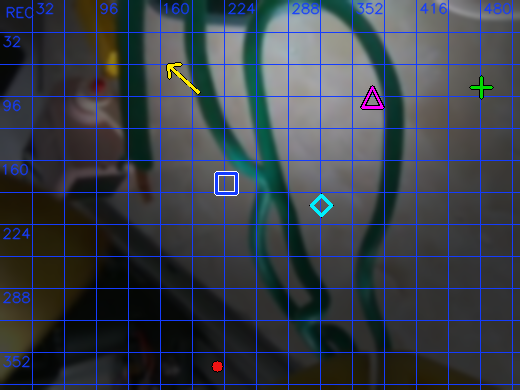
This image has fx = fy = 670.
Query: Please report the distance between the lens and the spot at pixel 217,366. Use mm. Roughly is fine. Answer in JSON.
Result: {"answer_mm": 479}
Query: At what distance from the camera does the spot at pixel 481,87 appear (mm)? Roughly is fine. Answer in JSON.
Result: {"answer_mm": 259}
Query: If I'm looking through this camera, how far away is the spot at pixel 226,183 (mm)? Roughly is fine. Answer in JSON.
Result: {"answer_mm": 438}
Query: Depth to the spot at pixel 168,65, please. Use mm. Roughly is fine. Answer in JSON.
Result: {"answer_mm": 489}
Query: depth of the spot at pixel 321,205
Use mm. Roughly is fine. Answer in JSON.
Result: {"answer_mm": 358}
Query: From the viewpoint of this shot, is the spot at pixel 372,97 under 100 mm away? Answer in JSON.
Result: {"answer": false}
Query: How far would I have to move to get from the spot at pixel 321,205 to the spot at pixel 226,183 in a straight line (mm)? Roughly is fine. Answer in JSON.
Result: {"answer_mm": 97}
